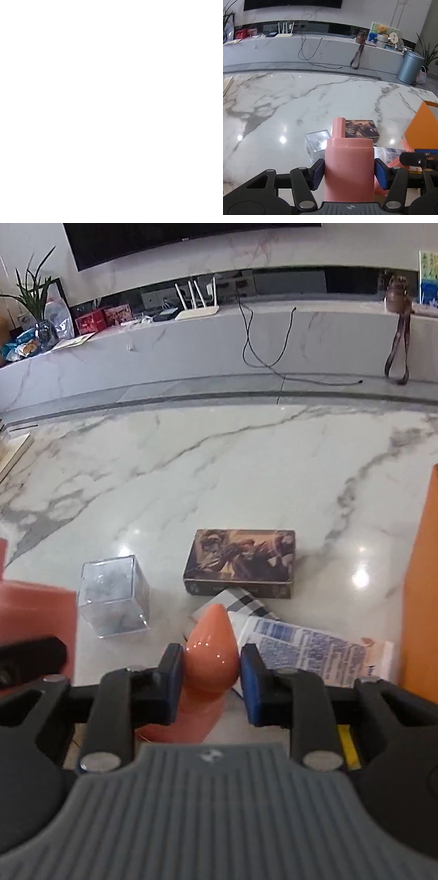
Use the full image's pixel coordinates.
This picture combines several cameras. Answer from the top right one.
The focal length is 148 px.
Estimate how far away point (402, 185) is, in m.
0.077
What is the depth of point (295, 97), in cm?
40.9
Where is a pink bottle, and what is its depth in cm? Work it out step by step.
Location: (349, 151)
Opposite edges: (324, 159), (374, 160)
Size in pixels = √((374 − 324)² + (160 − 159)²) = 50 px
True size ≈ 4.5 cm
Depth = focal length × true size ÷ size in pixels = 148 × 4.5 ÷ 50 = 13.3 cm
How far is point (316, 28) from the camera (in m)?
1.495
